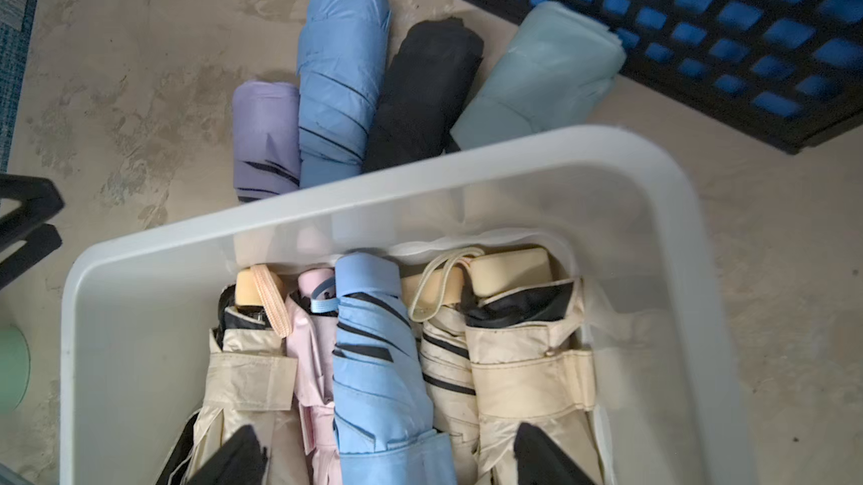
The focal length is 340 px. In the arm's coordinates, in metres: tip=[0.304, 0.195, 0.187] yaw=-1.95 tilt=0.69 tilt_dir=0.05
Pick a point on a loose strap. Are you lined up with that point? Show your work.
Loose strap: pixel (435, 284)
Where the gripper would land if it went straight down: (458, 371)
Error right in the picture: about -0.015 m
Error up in the picture: about 0.053 m
Picture right, in the arm's axes = (cos(yaw), sin(yaw)) = (cos(-1.95), sin(-1.95)) = (-0.370, -0.929)
Picture up, in the arm's axes = (-sin(yaw), cos(yaw)) = (0.929, -0.370)
Move = error right * picture right + error up * picture up = -0.015 * (-0.370, -0.929) + 0.053 * (0.929, -0.370) = (0.055, -0.006) m
Goal = tip + move = (0.304, 0.195) + (0.055, -0.006) = (0.359, 0.189) m
Length of the move = sqrt(0.055^2 + (-0.006)^2) = 0.055 m
Lined up (within 0.02 m)? 0.055 >= 0.02, so no
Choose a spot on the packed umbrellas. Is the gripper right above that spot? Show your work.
Packed umbrellas: pixel (380, 374)
Where the gripper would land if it went straight down: (458, 371)
Error right in the picture: about -0.036 m
Error up in the picture: about 0.004 m
Picture right, in the arm's axes = (cos(yaw), sin(yaw)) = (cos(-1.95), sin(-1.95)) = (-0.370, -0.929)
Picture up, in the arm's axes = (-sin(yaw), cos(yaw)) = (0.929, -0.370)
Move = error right * picture right + error up * picture up = -0.036 * (-0.370, -0.929) + 0.004 * (0.929, -0.370) = (0.017, 0.032) m
Goal = tip + move = (0.304, 0.195) + (0.017, 0.032) = (0.321, 0.227) m
Length of the move = sqrt(0.017^2 + 0.032^2) = 0.036 m
Lined up (within 0.02 m)? 0.036 >= 0.02, so no
